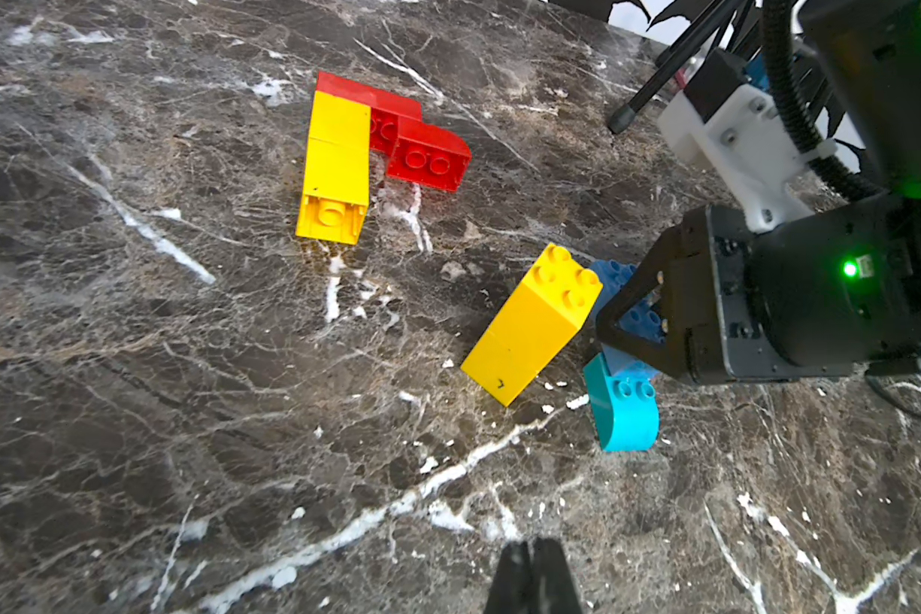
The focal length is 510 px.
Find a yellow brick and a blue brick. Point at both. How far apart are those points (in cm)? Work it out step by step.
Yellow brick: at (537, 321), depth: about 22.3 cm
Blue brick: at (622, 396), depth: about 27.8 cm
Difference across the image: about 6.5 cm
Depth difference = 27.8 - 22.3 = 5.5 cm
Straight-line distance = sqrt(difference across the image^2 + depth difference^2) = sqrt(6.5^2 + 5.5^2) = 8.5 cm
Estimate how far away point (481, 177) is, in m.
0.36
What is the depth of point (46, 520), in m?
0.17
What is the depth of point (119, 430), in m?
0.19
